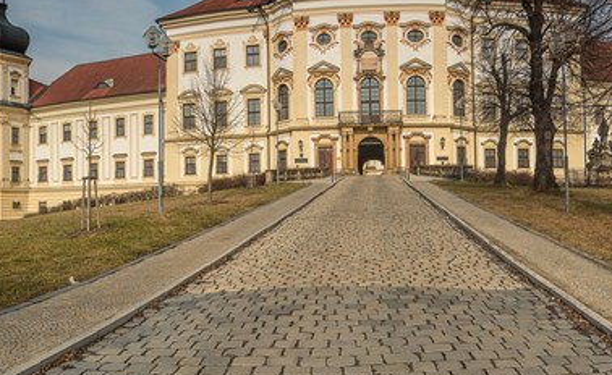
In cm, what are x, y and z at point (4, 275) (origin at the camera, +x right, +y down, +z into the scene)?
(-465, 132, 1070)

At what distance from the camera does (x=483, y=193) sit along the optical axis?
2483 cm

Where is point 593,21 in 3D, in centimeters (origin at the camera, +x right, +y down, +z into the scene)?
(756, -434, 1535)

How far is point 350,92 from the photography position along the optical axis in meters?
48.3

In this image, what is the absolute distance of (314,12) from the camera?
160 feet

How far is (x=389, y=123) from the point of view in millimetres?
46851

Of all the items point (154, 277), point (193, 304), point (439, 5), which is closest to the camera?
point (193, 304)

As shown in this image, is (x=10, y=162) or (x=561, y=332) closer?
(x=561, y=332)

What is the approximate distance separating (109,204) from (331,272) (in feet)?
91.2

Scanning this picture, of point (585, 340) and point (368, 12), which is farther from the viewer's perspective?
point (368, 12)

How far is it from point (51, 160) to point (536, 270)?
66046mm

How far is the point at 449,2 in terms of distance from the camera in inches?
1873

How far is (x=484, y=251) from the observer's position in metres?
11.5

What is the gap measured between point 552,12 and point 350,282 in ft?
54.8

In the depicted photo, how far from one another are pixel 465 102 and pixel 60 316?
42.9m

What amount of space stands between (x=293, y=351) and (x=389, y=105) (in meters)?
43.1

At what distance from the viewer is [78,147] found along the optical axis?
65.2 metres

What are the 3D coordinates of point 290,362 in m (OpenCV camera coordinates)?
(-0.10, 1.48, 5.60)

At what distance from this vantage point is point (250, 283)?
363 inches

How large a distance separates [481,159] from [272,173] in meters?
17.3

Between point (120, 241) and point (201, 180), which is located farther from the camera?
point (201, 180)

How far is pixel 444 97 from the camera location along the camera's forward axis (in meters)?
47.2

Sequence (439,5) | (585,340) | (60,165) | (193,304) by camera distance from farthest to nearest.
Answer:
(60,165)
(439,5)
(193,304)
(585,340)
